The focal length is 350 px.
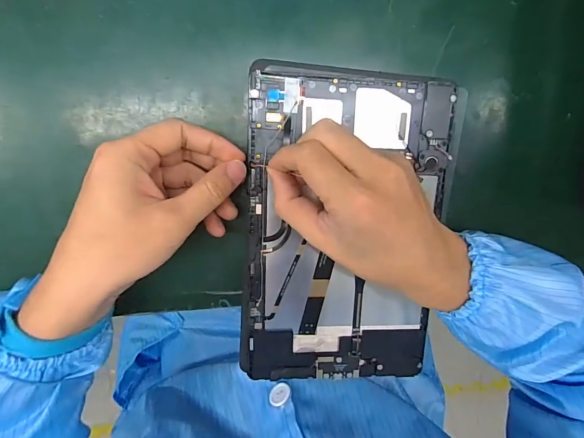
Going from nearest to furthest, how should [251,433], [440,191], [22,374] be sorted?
[22,374] → [440,191] → [251,433]

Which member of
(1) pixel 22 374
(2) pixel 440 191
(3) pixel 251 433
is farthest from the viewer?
(3) pixel 251 433

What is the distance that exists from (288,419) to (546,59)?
42.1 centimetres

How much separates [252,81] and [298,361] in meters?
0.22

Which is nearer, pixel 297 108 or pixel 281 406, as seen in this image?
pixel 297 108

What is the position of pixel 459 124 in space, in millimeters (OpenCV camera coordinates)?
(128, -72, 259)

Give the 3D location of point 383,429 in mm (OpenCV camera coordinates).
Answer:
(76, 173, 284)

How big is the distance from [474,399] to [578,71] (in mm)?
448

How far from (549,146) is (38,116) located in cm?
44.4

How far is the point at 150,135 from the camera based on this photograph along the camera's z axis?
0.723ft

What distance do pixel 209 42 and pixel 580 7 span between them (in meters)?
0.34

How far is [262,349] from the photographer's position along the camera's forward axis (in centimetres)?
28.8

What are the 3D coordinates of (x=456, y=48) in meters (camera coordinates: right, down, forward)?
(0.130, -0.135, 0.269)

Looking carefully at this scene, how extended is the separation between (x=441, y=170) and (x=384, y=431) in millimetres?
215

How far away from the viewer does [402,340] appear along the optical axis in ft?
0.96

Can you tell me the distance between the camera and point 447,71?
10.61 inches

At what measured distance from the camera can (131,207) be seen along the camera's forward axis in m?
0.21

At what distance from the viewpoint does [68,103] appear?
10.42 inches

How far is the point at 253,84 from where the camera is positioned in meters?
0.24

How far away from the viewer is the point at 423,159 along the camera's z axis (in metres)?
0.26

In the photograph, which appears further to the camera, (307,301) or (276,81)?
(307,301)

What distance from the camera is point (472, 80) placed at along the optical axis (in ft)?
0.90

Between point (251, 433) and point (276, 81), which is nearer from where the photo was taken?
point (276, 81)
